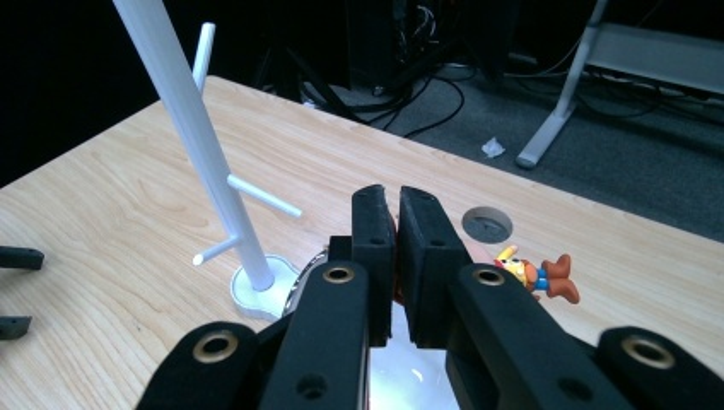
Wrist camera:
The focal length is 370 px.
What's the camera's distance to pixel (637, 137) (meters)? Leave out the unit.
1.419
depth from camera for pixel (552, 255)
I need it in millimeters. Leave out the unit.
343
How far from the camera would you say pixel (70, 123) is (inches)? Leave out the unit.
34.4
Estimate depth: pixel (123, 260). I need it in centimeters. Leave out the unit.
37.8
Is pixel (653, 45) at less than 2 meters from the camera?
yes
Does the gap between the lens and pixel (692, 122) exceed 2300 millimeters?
no
